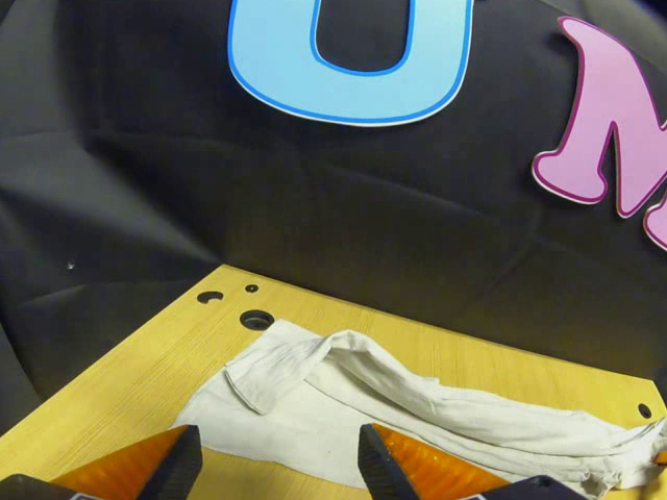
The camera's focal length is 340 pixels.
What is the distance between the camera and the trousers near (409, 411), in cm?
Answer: 37.9 cm
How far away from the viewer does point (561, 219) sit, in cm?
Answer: 37.1 cm
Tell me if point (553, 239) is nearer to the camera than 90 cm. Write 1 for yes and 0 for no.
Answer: 1
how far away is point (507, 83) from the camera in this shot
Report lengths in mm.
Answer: 294 mm
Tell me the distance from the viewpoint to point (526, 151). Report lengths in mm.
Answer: 333 mm
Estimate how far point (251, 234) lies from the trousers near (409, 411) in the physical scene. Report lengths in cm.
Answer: 39.8 cm
